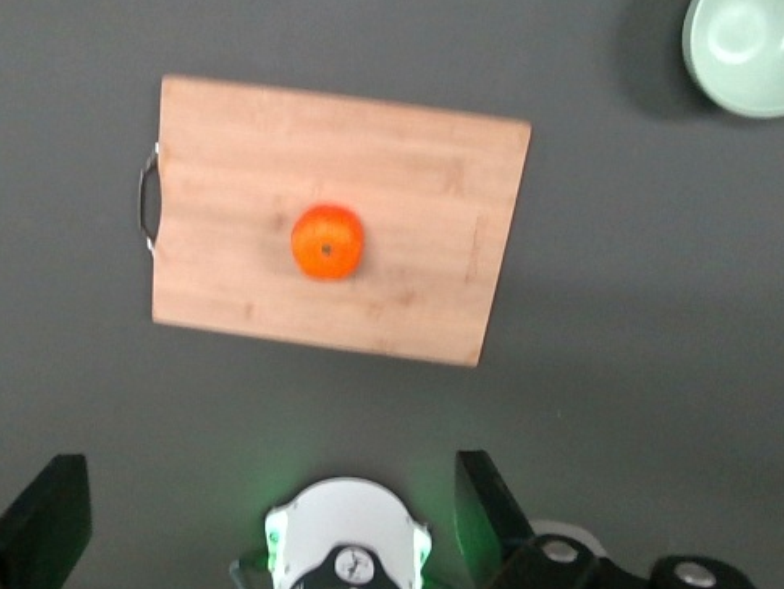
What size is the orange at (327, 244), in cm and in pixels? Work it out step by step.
True size ≈ 6.6 cm
Opposite edges: (327, 204), (327, 279)
Size in the image = 279 − 204 = 75 px
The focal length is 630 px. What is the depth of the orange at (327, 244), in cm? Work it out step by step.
Depth = focal length × true size / size in the image = 630 × 6.6 / 75 = 55.4 cm
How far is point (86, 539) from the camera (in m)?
0.15
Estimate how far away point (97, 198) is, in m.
0.60
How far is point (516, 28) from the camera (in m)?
0.54
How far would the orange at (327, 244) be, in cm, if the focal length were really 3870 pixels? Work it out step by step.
Depth = focal length × true size / size in the image = 3870 × 6.6 / 75 = 340.6 cm
